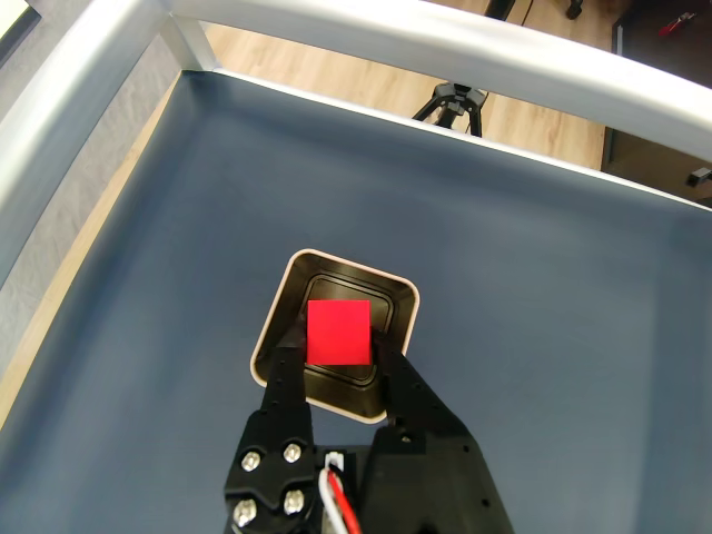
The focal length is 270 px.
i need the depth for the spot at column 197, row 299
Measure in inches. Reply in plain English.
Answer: The range from the camera to the spot at column 197, row 299 is 8 in.
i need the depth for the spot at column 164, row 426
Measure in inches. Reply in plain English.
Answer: The range from the camera to the spot at column 164, row 426 is 7 in.
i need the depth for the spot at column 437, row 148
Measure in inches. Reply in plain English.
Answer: The range from the camera to the spot at column 437, row 148 is 9 in.
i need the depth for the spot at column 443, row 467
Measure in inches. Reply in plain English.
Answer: The range from the camera to the spot at column 443, row 467 is 3 in.
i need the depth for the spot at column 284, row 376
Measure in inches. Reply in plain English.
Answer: The range from the camera to the spot at column 284, row 376 is 4 in.
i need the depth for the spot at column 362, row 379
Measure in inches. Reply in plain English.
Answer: The range from the camera to the spot at column 362, row 379 is 7 in.
